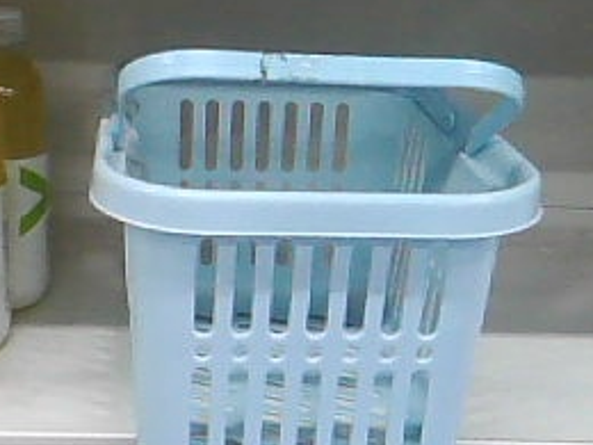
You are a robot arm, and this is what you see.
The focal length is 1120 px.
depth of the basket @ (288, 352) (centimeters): 50
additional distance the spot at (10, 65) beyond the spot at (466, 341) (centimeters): 13
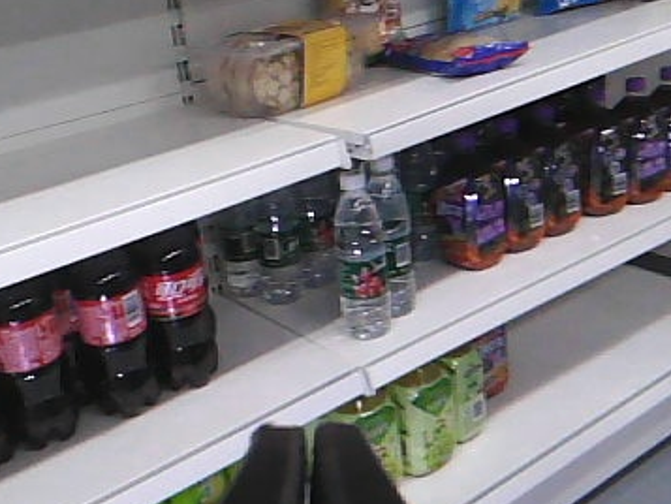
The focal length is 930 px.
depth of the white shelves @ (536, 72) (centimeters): 120
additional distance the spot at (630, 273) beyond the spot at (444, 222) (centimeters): 50
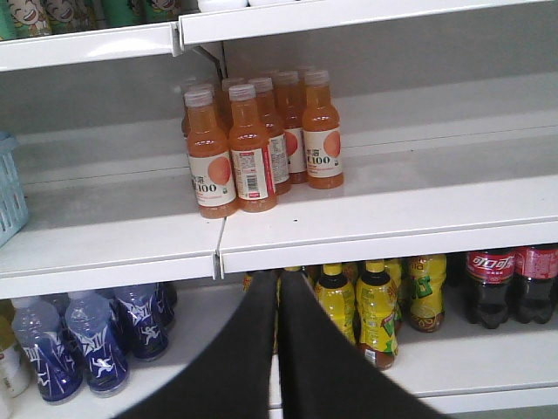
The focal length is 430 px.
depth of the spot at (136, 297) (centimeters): 79
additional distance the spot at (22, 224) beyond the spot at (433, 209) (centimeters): 10
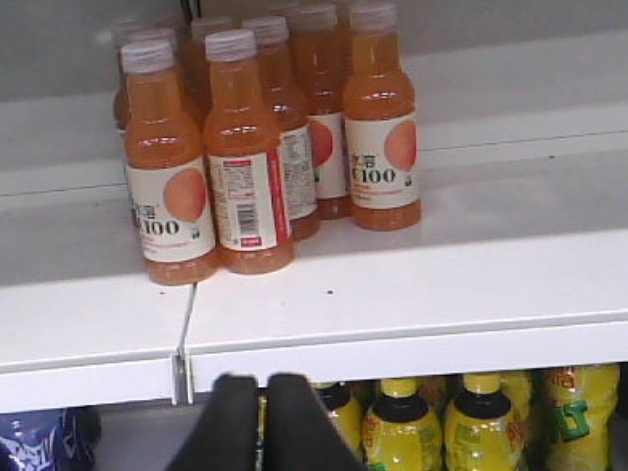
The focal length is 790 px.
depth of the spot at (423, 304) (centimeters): 60
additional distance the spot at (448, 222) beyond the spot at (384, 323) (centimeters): 16
